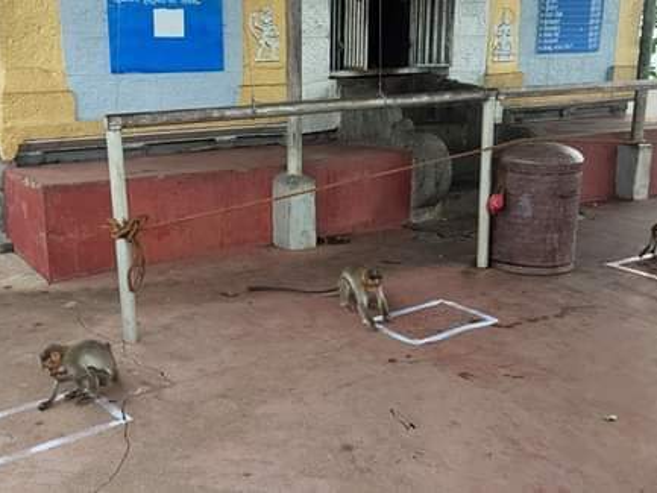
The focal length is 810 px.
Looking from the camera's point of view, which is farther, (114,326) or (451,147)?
(451,147)

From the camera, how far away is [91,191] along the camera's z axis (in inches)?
236

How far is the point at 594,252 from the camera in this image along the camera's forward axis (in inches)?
278

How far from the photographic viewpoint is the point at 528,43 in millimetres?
10529

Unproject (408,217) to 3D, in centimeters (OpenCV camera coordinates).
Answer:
(78, -28, 794)

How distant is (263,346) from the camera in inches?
186

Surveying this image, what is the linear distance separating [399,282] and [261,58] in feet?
10.3

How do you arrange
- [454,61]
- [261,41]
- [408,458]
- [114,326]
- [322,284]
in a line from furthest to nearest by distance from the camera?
[454,61], [261,41], [322,284], [114,326], [408,458]

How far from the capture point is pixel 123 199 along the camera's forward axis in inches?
178

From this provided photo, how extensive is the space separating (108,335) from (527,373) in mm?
2452

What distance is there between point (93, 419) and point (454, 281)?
3.17 metres

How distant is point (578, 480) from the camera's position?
3.36 meters

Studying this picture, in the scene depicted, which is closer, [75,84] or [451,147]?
[75,84]

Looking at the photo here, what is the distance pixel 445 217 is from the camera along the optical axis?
26.9ft

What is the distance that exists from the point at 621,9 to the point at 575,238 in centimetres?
572

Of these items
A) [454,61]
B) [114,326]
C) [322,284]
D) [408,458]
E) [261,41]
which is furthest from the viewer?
[454,61]

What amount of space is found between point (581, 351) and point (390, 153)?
11.2ft

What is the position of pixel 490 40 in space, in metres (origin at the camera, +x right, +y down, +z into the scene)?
(1.97, -2.51, 10.02)

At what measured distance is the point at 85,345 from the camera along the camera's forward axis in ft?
13.0

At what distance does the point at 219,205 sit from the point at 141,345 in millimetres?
2192

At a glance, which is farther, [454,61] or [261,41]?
[454,61]

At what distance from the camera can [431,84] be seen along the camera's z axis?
9288mm

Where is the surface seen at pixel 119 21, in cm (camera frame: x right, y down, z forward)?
(-185, -199, 704)
